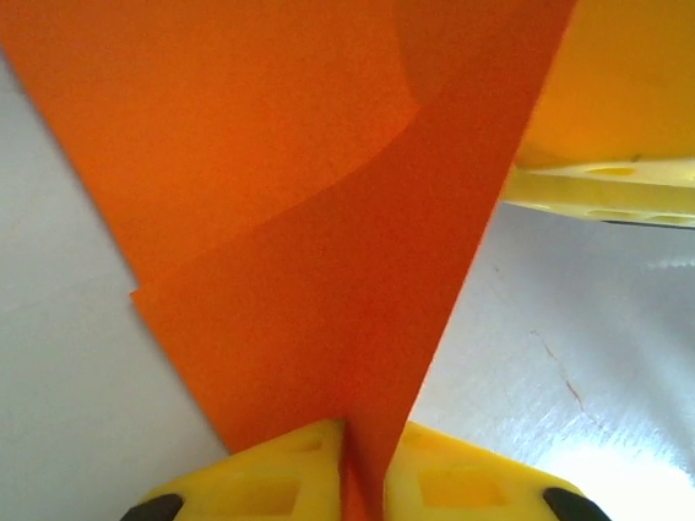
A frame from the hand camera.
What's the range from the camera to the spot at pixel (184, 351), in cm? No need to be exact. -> Roughly 9 centimetres.
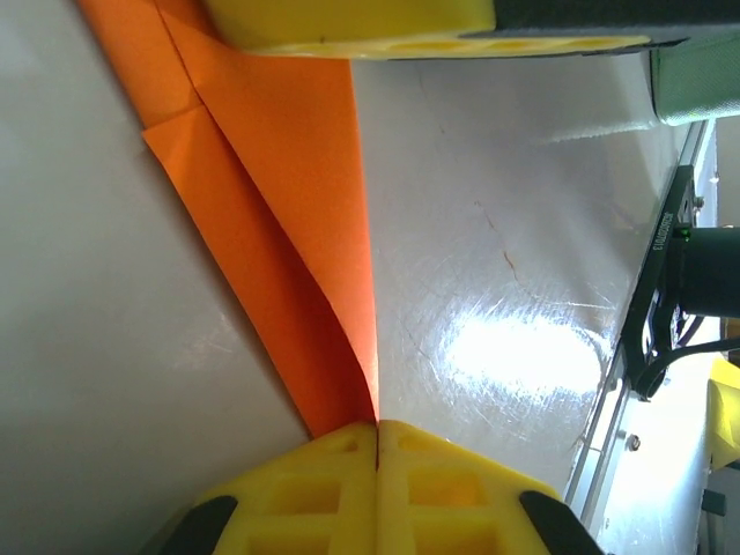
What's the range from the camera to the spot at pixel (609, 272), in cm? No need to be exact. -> Roughly 24 centimetres.
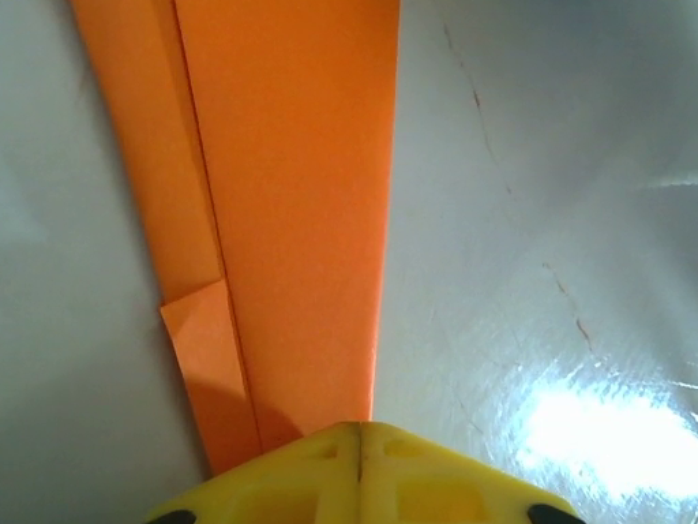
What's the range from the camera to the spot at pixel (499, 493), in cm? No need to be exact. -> Roughly 7 centimetres.
